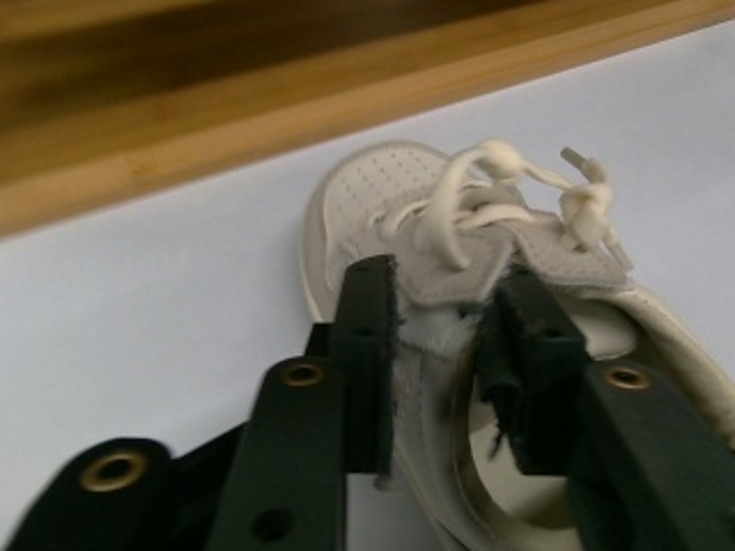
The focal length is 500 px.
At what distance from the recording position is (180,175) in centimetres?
21.5

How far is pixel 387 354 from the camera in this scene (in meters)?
0.079

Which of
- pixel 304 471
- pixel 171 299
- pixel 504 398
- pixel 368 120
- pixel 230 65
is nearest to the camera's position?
pixel 304 471

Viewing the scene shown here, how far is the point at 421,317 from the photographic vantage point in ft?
0.293

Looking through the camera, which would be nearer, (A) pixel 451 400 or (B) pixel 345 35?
(A) pixel 451 400

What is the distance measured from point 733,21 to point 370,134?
253mm

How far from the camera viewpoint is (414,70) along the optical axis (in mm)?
262

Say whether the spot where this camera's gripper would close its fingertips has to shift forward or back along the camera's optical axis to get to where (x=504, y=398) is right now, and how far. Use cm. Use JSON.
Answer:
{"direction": "back", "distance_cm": 3.4}

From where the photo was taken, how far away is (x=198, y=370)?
164 mm

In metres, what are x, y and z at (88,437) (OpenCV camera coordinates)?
(-0.082, 0.048, 0.152)

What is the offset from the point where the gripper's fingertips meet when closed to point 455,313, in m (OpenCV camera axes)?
(-0.001, -0.001, -0.027)

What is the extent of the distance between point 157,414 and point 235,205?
90 mm

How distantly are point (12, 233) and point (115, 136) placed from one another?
6.1 centimetres

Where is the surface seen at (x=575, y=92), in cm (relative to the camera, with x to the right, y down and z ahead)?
(10.9, -9.6, 25.5)

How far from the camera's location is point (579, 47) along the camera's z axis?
268 millimetres

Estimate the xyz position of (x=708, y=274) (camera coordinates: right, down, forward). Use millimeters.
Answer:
(130, 0, 182)

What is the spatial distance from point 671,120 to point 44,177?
28.8 cm

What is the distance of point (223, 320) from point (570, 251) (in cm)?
12.4

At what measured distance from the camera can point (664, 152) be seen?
0.739 ft

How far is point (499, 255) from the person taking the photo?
0.087m

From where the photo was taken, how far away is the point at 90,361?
0.548 feet

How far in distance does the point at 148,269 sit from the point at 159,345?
34 millimetres

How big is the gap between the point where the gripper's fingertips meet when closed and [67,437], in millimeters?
119

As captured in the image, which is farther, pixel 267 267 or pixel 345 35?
pixel 345 35

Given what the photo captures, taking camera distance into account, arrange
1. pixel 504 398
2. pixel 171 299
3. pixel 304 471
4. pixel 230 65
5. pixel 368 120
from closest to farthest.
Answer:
pixel 304 471
pixel 504 398
pixel 171 299
pixel 368 120
pixel 230 65

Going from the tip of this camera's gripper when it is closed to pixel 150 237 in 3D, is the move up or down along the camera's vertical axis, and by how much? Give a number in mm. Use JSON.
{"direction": "up", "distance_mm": 22}

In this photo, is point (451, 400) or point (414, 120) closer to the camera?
point (451, 400)
